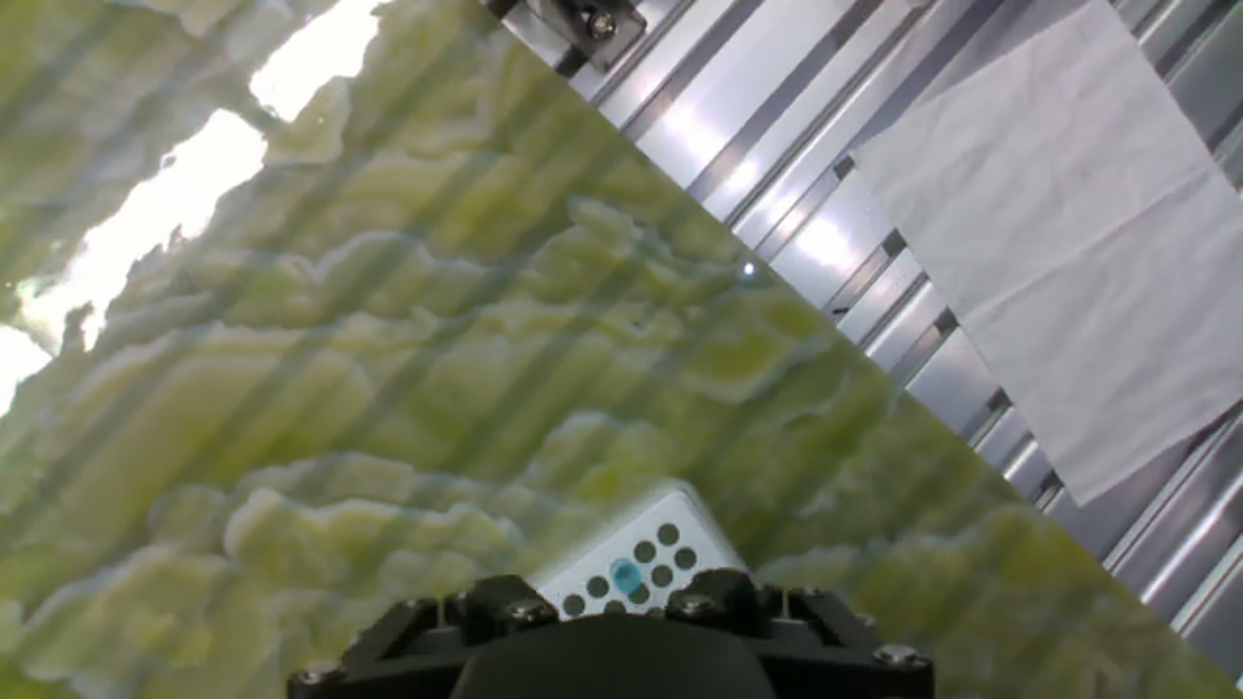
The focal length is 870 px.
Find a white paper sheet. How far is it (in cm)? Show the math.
Location: (1051, 185)
Endpoints: (977, 73), (1205, 422)
Span in pixels = sqrt((1205 - 977)^2 + (422 - 73)^2) = 417 px
True span ≈ 18.2 cm
Depth = focal length * true span / span in pixels = 870 * 18.2 / 417 = 38.0 cm
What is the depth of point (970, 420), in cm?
38.0
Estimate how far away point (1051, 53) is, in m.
0.39
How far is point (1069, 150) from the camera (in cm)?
38.9
